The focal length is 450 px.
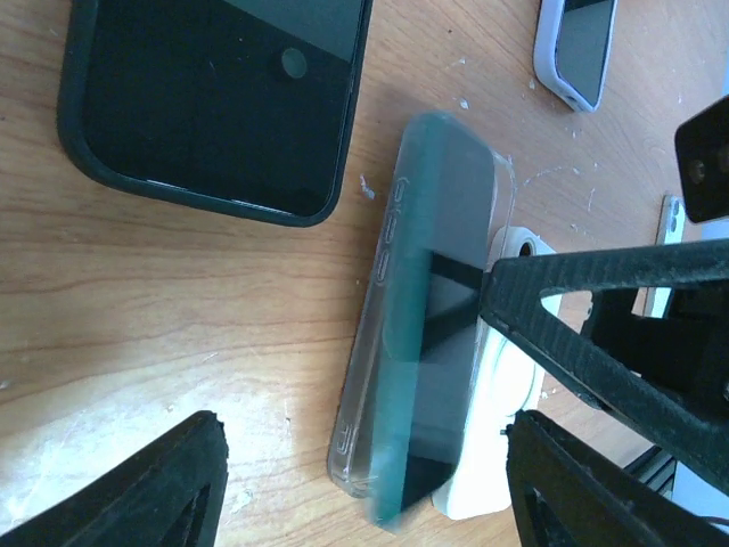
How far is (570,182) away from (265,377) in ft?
0.795

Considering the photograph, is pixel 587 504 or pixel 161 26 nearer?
pixel 587 504

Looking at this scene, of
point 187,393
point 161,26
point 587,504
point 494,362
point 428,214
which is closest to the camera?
point 587,504

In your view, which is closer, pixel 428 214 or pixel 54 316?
pixel 54 316

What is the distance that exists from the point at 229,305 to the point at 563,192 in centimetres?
23.7

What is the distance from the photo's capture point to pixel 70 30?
3.62 inches

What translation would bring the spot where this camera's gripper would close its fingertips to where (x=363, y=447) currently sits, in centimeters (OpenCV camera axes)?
(0.0, 2.3, 5.4)

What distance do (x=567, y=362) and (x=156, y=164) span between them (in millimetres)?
115

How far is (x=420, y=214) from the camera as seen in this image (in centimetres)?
15.0

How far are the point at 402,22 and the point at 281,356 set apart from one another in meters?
0.131

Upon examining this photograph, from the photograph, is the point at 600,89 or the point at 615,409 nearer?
the point at 615,409

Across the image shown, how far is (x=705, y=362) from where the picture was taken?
0.115 metres

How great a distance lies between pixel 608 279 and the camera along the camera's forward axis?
4.60 inches

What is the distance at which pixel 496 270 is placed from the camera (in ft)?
0.421

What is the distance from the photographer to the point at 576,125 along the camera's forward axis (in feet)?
0.944

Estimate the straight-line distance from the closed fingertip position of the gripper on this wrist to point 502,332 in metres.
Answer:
0.055

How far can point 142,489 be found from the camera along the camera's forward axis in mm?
62

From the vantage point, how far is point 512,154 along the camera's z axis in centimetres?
23.5

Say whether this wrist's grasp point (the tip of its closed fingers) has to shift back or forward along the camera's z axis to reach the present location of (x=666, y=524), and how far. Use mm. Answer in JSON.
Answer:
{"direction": "back", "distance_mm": 43}

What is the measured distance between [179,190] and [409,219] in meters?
0.074

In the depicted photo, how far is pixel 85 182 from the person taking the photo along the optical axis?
0.103 metres

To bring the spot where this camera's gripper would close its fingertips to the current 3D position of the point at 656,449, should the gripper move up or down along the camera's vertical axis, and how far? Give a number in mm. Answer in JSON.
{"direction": "down", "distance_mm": 191}

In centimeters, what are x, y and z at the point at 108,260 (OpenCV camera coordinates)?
(-6.1, -0.4, 10.8)

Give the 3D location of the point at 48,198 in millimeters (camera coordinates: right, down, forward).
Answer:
(-69, -17, 98)

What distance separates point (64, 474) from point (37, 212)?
0.205 feet

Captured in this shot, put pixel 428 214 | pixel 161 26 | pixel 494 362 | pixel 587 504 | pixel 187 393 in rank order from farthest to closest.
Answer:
pixel 494 362 > pixel 428 214 > pixel 187 393 > pixel 161 26 > pixel 587 504

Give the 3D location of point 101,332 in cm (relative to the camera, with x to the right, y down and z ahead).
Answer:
(-6.3, 1.4, 10.8)
